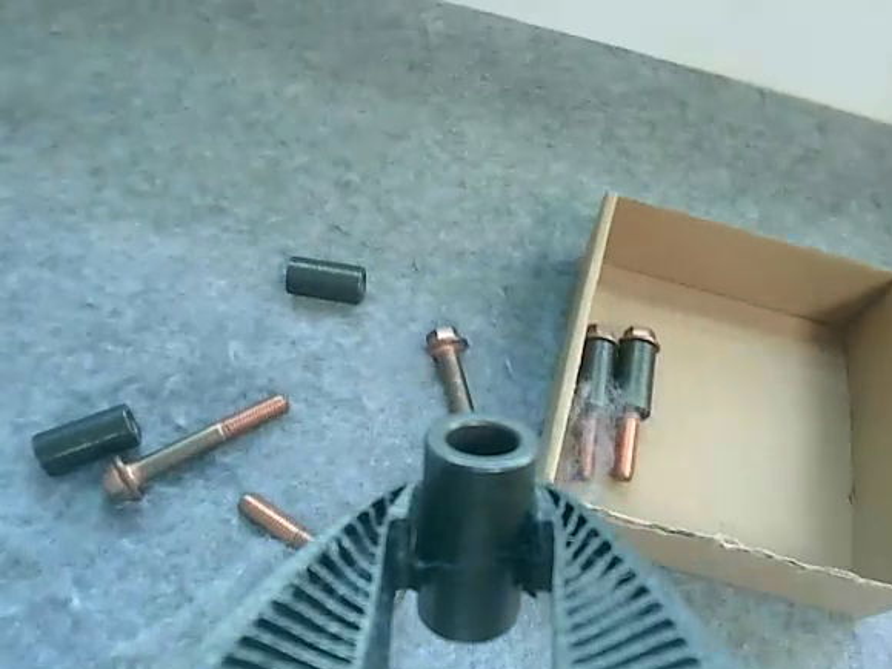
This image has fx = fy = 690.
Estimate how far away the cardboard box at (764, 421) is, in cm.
32.3
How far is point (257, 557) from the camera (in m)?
0.270
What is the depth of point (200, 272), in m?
0.330
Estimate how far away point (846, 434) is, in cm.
33.7
